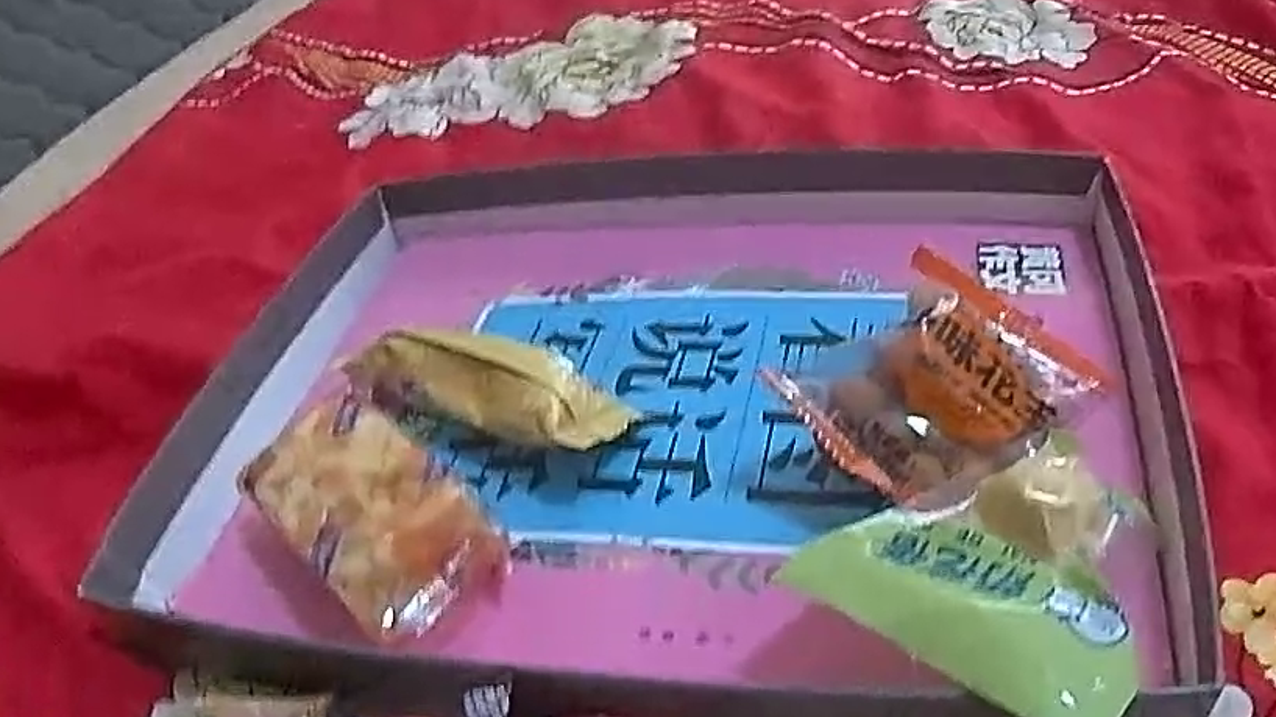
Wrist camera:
[request] Is the gold packet located at x=507, y=387 small enough across to fit between gripper fingers set to 0.01 metres? (yes/no)
[reply] no
[request] Toward which side of the frame must the green packet located at x=1027, y=633 be moved to get to the gold packet located at x=507, y=387? Say left or right.
[reply] left
[request] Taking the gold packet located at x=507, y=387 as the reference, is the green packet located at x=1027, y=633 farther or closer from the camera's point of view?
[reply] closer
[request] The green packet located at x=1027, y=633 is the goal: which vertical direction on screen gets the gold packet located at x=507, y=387 there?
[reply] down
